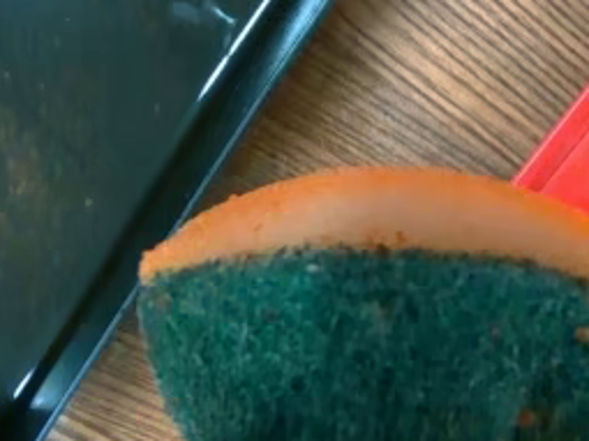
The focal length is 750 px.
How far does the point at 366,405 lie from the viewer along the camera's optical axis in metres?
0.07

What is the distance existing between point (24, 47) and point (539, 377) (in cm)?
15.0

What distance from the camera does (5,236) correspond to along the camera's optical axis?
189 mm

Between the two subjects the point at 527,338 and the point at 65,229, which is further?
the point at 65,229

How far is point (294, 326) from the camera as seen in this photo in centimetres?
6.7

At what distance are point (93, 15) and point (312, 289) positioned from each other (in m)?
0.13

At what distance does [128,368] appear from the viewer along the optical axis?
20.3 centimetres

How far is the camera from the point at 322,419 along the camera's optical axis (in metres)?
0.07

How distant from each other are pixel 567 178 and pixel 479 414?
14.6 cm

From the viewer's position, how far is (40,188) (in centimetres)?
18.7

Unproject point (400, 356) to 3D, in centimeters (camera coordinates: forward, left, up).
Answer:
(6.5, -0.9, -1.2)

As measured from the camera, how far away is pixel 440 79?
192 mm

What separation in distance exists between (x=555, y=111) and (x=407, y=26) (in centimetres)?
4.5

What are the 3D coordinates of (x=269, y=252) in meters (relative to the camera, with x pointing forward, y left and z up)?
(0.069, 0.002, -0.003)

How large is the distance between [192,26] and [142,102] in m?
0.02

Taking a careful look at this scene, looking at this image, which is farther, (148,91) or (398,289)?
(148,91)

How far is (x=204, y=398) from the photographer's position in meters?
0.07

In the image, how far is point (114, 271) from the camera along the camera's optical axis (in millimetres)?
190

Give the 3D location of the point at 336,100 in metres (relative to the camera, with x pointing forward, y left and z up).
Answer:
(0.191, -0.011, 0.030)

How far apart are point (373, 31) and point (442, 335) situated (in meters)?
0.14

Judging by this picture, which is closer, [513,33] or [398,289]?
[398,289]
